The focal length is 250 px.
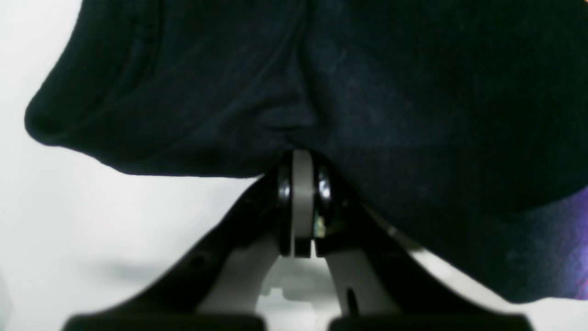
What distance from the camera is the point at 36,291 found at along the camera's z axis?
205 millimetres

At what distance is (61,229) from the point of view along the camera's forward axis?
18.6 centimetres

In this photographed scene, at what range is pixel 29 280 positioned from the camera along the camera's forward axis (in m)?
0.20

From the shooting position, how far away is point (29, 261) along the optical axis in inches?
7.82

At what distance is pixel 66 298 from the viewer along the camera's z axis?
0.20 metres

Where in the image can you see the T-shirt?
(321,83)
